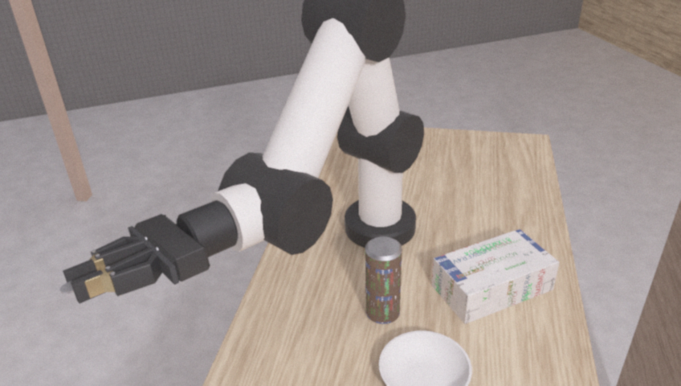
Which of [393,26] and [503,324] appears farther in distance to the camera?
[503,324]

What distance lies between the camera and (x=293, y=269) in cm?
102.5

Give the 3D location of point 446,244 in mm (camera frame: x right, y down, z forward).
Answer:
(189, 91, 1070)

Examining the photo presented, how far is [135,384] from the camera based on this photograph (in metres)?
1.969

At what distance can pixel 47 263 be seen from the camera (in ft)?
8.201

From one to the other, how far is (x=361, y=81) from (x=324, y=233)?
337 mm

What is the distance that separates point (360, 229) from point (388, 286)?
204 mm

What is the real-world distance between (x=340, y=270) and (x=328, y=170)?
32.7 centimetres

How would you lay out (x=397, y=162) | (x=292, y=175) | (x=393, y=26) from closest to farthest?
(x=292, y=175) < (x=393, y=26) < (x=397, y=162)

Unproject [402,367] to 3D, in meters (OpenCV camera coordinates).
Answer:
(0.087, 0.244, 0.840)

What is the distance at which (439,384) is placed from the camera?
81.4cm

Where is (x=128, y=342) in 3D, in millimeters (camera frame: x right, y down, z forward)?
(-751, 528, 2124)

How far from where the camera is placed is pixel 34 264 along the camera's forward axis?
2498mm

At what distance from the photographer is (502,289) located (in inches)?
35.60

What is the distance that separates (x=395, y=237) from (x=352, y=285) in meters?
0.121

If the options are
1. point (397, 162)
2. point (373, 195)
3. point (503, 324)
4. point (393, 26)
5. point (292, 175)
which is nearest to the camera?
point (292, 175)

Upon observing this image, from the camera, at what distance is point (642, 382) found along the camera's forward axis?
1.584m

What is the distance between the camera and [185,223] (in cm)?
68.3

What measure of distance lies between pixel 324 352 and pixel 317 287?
0.455ft

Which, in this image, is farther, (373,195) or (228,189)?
(373,195)

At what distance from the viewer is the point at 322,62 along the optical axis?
2.556ft

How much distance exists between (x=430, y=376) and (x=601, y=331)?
1513mm

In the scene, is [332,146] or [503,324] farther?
[332,146]
